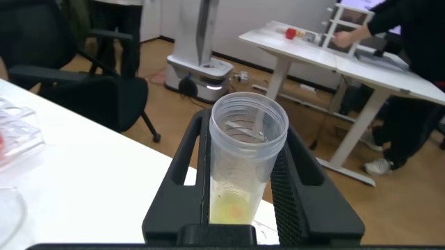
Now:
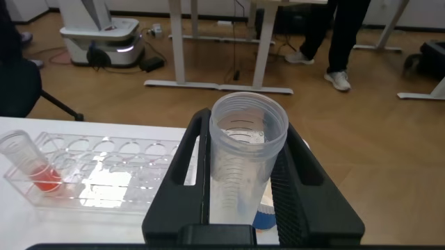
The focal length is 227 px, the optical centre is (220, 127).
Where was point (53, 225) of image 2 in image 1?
out of view
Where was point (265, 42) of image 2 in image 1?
[363, 124]
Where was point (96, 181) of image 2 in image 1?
out of view
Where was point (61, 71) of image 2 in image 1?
[153, 90]
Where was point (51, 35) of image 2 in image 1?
[155, 57]
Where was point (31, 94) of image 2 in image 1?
[137, 110]
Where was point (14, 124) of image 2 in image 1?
[155, 158]
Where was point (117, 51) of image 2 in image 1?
[207, 86]
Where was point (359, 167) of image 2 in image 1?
out of view
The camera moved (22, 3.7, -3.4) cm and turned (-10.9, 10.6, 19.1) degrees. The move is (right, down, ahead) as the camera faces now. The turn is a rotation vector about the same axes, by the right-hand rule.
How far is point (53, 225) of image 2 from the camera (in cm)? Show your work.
In image 1: out of view, so can't triangulate
Depth by eye ≈ 30.6 cm
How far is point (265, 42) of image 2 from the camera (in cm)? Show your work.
In image 1: (363, 124)
Lens distortion: small
With the camera's turn undone = (363, 124) rotated by (10.9, -10.6, -19.1) degrees = (300, 45)
Disparity in x = 300 - 265 = 35 px
Pixels from centre = 300 - 220 = 80 px
Depth = (focal length × move right - pixels from centre × move ahead) / disparity = (227 × 22 - 80 × (-3.4)) / 35 = (4994 - (-272)) / 35 = 5266 / 35 = 150.5 cm
